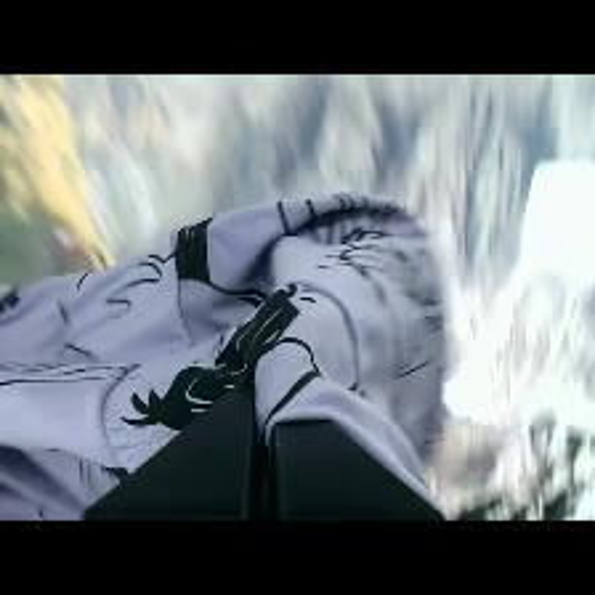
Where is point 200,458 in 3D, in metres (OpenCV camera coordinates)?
(-0.011, 0.025, 0.115)

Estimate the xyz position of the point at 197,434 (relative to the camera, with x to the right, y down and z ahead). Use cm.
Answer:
(-1.2, 2.2, 12.6)

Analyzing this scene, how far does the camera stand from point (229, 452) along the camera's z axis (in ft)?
0.390

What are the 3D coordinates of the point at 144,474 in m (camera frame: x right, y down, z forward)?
(-0.020, 0.026, 0.108)

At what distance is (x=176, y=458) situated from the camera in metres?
0.114

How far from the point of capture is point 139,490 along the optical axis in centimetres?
10.2

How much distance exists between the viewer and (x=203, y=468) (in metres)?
0.111

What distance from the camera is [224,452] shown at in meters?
0.118

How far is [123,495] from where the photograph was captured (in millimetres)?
101

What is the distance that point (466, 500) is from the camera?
384mm

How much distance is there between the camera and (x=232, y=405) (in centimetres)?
14.3

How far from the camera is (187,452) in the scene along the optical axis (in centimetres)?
11.7
